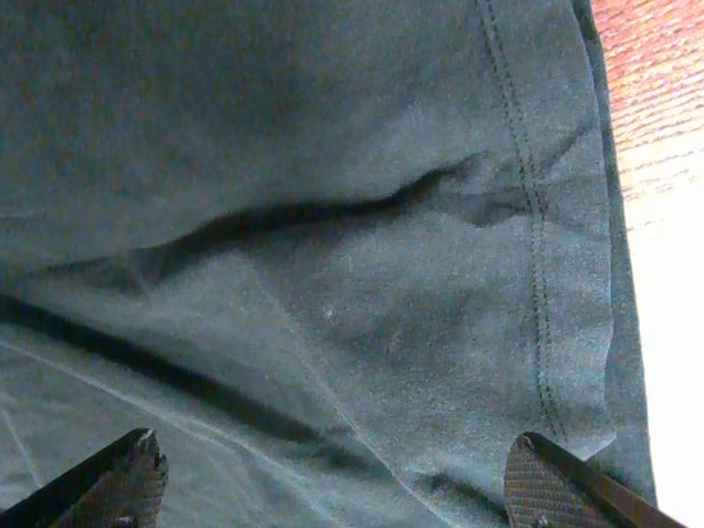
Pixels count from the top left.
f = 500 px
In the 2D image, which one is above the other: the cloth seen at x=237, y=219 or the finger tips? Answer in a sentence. The cloth seen at x=237, y=219 appears above the finger tips in the 2D image.
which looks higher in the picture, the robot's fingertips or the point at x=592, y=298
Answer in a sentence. The point at x=592, y=298 is higher in the picture.
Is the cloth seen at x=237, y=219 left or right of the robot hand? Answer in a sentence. Measured against the claw, the cloth seen at x=237, y=219 lies left.
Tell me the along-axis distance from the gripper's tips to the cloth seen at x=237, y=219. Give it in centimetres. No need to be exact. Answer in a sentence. The forward distance from the fingertips along the gripper's axis to the cloth seen at x=237, y=219 is 11 centimetres.
